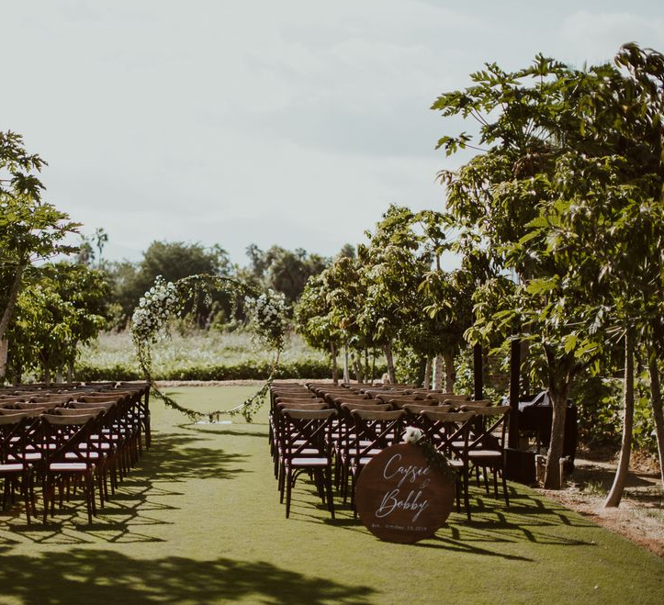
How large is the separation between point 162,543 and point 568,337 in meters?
3.87

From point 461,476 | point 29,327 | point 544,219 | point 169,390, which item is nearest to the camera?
point 544,219

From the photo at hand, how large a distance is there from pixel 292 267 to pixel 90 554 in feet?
178

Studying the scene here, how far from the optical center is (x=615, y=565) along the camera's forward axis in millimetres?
6112

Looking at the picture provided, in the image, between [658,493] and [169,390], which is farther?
[169,390]

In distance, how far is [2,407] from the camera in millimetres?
8241

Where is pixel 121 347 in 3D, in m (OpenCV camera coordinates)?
(-10.22, 2.19, 38.21)

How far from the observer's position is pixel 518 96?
8141 mm

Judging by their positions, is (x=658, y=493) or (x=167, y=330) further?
(x=167, y=330)

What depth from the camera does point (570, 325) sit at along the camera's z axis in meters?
7.04

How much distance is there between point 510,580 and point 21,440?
4.59 m

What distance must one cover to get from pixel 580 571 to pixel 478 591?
1.04 m

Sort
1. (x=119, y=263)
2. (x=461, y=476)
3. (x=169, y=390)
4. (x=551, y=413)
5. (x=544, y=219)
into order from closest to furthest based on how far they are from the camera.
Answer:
(x=544, y=219) → (x=461, y=476) → (x=551, y=413) → (x=169, y=390) → (x=119, y=263)

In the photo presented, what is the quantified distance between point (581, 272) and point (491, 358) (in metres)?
12.0

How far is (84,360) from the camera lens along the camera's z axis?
31.5 metres

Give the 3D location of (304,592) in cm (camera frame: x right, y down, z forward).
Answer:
(-18, 194, 526)

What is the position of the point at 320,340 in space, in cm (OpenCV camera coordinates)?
(-35, 111, 2309)

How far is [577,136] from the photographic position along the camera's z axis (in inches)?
333

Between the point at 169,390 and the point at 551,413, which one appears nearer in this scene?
the point at 551,413

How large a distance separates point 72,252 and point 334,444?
5.90 meters

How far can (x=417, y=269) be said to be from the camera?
45.7 feet

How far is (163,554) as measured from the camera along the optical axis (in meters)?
6.25

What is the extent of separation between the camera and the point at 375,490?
660 centimetres
